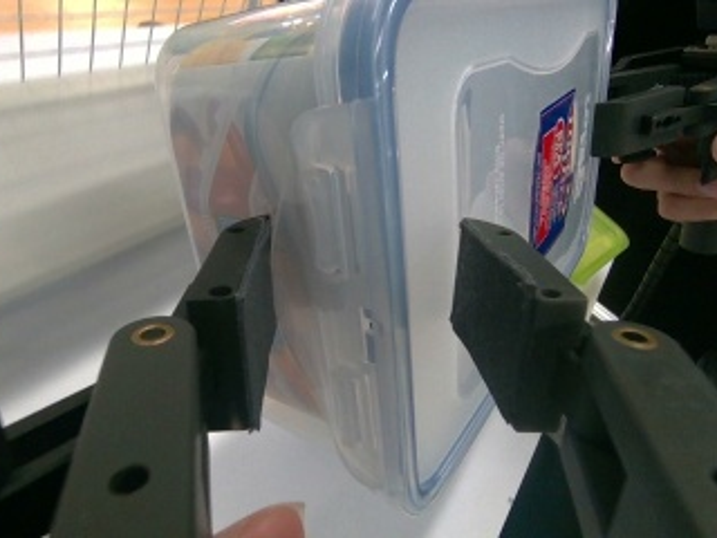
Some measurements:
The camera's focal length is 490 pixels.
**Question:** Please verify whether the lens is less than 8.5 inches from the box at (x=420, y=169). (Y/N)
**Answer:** Y

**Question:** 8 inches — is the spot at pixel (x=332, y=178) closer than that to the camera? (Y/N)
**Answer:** Y

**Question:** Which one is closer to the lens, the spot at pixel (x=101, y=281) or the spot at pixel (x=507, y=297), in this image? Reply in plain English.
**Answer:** The spot at pixel (x=507, y=297) is in front.

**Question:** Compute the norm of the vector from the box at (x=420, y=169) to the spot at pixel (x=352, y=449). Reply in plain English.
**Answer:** Somewhere around 3.3 inches.

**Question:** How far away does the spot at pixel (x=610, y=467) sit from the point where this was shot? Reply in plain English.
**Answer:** The spot at pixel (x=610, y=467) sits about 2.8 inches away.

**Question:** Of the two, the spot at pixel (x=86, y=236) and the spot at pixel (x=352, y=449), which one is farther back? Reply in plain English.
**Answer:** The spot at pixel (x=86, y=236), it's more distant.

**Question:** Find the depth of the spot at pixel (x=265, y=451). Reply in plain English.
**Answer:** 10.0 inches or so.

